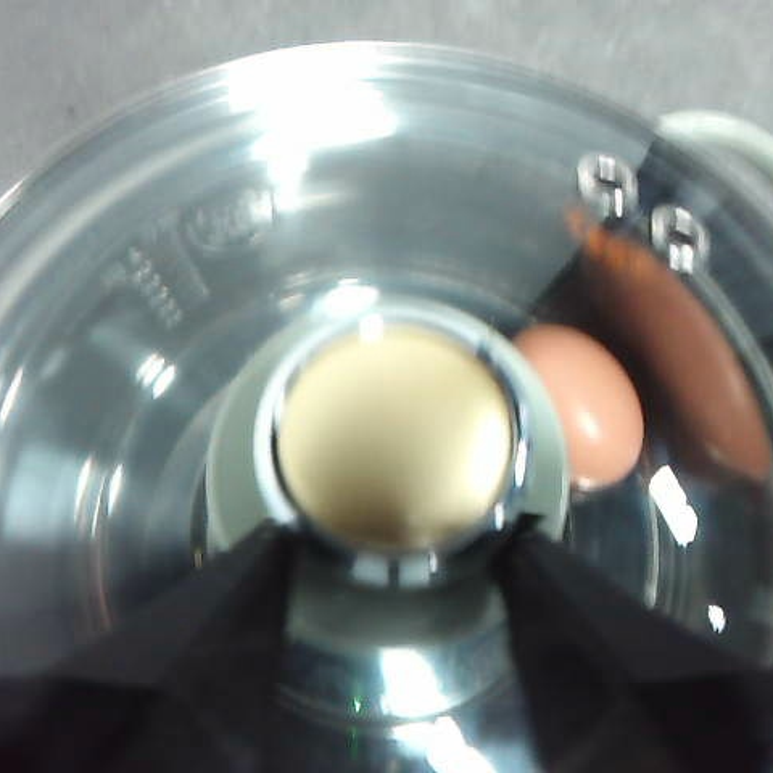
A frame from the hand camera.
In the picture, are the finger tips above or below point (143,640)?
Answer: above
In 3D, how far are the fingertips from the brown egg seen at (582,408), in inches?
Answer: about 4.3 inches
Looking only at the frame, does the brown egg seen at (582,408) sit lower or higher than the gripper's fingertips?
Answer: higher
